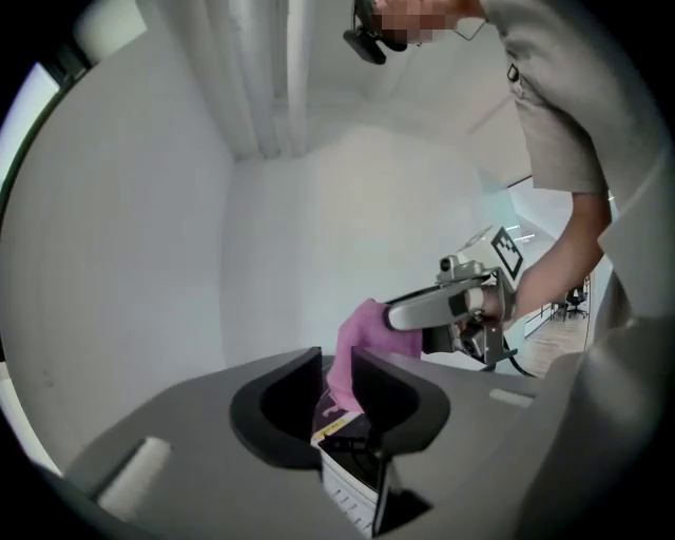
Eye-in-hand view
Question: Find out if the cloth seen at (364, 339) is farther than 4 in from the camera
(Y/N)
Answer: Y

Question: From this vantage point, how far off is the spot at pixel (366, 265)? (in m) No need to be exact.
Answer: approx. 1.06 m

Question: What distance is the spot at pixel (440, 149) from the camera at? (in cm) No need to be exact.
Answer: approx. 129 cm

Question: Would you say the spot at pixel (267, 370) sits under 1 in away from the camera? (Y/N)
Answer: N

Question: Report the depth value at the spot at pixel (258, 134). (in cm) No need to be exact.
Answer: approx. 86 cm

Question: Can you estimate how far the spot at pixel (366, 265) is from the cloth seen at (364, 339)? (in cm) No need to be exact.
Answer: approx. 94 cm

